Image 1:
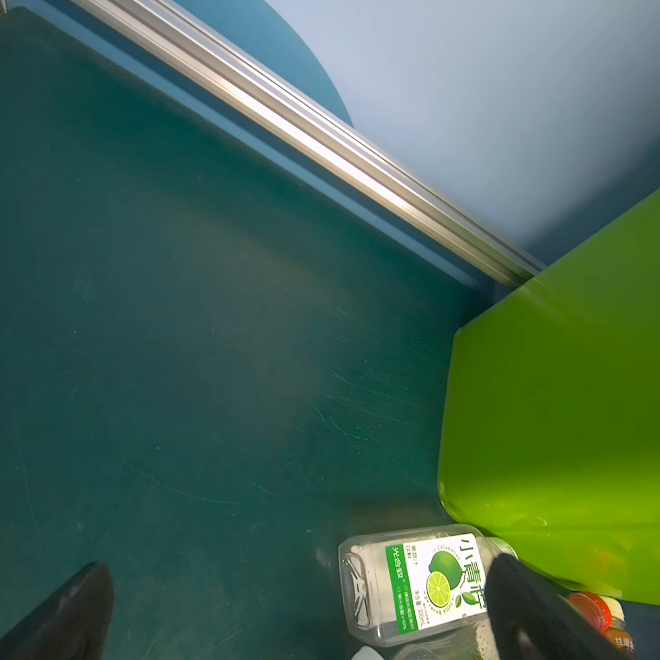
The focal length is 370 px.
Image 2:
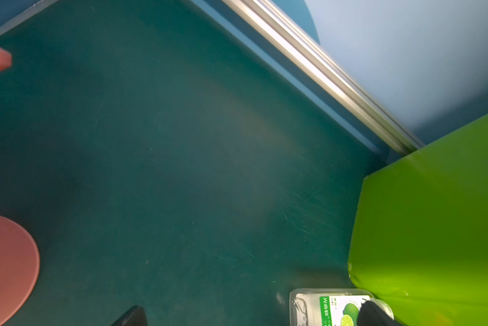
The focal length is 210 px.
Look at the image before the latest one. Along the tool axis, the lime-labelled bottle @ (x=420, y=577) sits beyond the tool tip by 110 millimetres.
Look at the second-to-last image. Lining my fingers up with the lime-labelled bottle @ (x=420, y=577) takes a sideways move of 93 millimetres to the right.
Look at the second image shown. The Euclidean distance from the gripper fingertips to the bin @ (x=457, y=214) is 286 millimetres.
